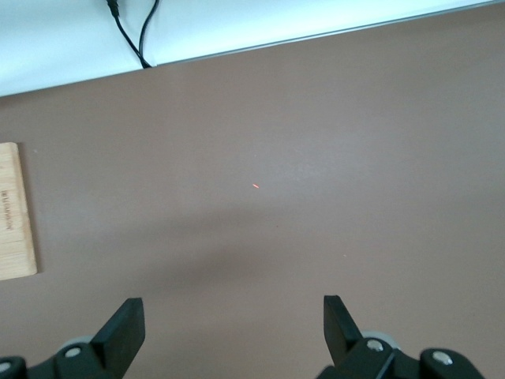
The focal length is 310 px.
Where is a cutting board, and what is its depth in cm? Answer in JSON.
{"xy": [16, 244], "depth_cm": 53.8}
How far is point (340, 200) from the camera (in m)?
0.533
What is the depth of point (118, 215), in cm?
54.7
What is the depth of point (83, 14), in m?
0.550
